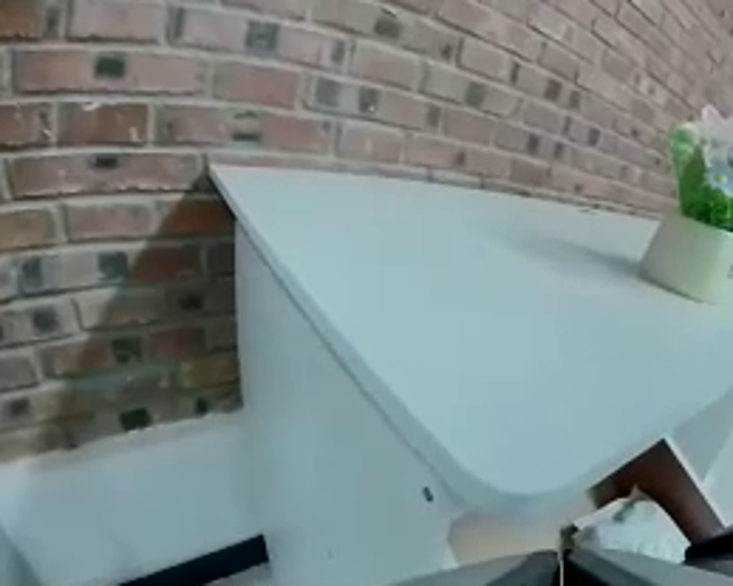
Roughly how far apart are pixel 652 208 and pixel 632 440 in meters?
1.251

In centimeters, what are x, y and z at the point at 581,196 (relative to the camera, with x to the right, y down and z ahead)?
(49.6, -24.9, 94.2)

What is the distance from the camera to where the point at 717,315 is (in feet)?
1.022

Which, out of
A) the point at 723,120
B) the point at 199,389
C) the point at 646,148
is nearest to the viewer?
the point at 723,120

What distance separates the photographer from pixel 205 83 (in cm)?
55.5

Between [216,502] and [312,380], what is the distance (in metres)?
0.568

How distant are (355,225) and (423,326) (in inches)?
7.78

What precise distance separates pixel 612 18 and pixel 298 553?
112.9cm

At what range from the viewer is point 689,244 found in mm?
342

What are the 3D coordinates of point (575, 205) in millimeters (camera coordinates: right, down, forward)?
(481, -226, 942)

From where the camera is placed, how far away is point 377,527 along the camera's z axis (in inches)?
10.32

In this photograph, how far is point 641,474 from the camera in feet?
1.220

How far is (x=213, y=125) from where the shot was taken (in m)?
0.581

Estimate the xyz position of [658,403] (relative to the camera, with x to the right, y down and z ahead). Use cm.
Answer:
(13.6, 5.2, 16.6)

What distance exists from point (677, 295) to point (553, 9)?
2.129ft

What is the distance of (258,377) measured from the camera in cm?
51.5

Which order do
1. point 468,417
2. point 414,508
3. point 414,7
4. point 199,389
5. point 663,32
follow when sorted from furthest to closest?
point 663,32, point 199,389, point 414,7, point 414,508, point 468,417

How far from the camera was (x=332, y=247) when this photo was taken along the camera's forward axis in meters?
0.328

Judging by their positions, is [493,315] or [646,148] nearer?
[493,315]

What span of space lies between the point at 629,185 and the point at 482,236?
0.848 m

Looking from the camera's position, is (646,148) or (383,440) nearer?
(383,440)

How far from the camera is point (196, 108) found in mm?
564
